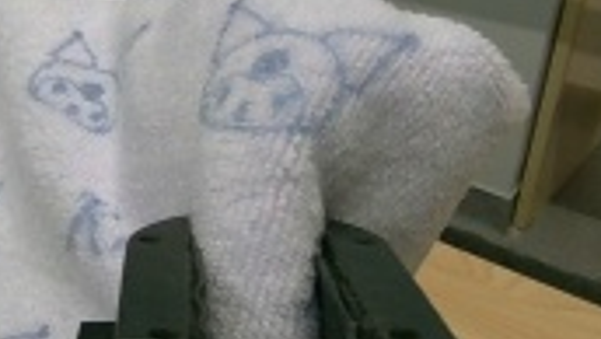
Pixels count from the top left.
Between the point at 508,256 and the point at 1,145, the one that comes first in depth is the point at 1,145.
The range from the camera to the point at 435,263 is 51.2 cm.
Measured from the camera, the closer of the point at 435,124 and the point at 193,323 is the point at 193,323.
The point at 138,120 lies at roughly 11.5 cm from the camera.
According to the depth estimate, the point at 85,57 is 13.1 cm from the camera.
